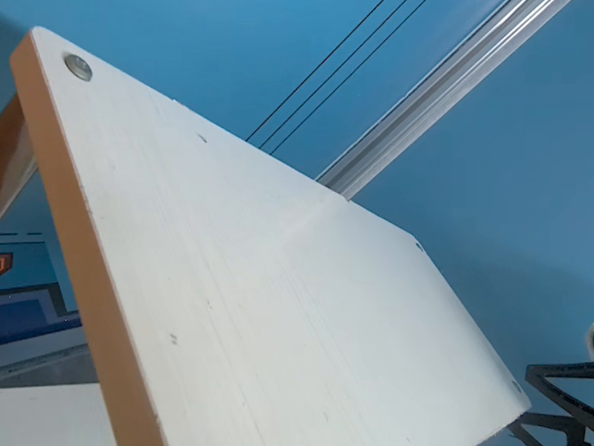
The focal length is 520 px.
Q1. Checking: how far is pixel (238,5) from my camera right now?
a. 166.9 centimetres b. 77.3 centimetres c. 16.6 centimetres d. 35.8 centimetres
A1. d

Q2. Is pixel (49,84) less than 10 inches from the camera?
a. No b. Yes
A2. b

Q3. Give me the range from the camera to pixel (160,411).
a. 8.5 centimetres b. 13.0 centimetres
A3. b

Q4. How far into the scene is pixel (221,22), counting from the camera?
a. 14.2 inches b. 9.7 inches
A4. a

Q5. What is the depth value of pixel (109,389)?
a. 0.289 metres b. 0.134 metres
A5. b

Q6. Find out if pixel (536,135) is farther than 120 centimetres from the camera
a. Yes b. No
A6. b

